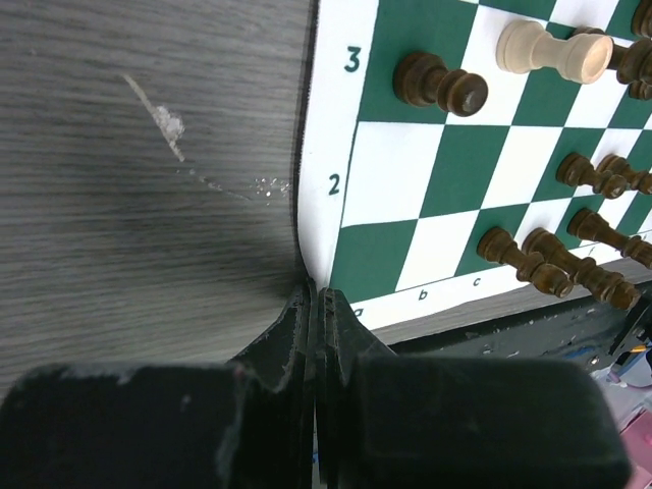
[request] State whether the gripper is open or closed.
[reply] The gripper is closed, with its fingertips together.
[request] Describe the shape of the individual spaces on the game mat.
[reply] The individual spaces are square.
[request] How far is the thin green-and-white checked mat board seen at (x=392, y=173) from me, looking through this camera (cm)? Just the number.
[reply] 14
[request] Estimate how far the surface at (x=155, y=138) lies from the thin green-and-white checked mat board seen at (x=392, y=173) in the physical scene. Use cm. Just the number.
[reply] 8
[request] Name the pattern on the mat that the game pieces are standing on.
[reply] green and white checks
